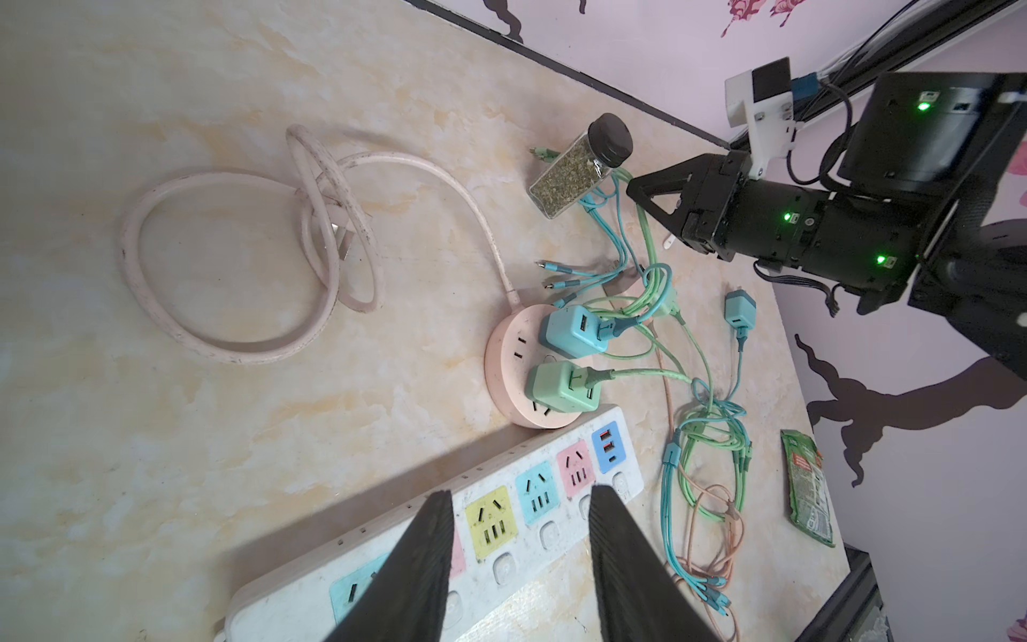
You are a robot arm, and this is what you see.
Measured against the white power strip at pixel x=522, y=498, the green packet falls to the right in the image.
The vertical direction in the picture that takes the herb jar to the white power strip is down.
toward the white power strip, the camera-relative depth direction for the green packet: closer
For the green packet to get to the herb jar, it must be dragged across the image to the left.
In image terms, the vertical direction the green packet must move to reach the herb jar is up.
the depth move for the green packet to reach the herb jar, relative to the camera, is closer
